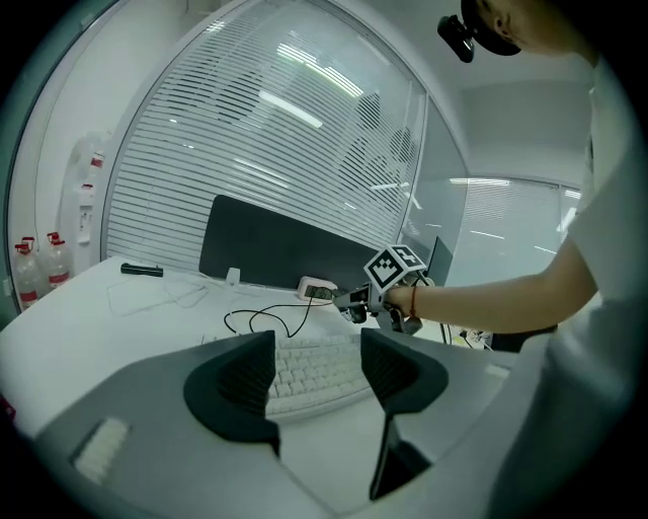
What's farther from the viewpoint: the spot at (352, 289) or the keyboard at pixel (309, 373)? spot at (352, 289)
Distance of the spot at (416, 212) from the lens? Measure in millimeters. 889
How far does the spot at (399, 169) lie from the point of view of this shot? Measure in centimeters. 74.5
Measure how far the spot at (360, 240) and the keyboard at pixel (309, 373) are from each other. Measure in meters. 0.612
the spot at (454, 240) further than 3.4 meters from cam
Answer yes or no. no
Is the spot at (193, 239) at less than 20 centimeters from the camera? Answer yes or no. no
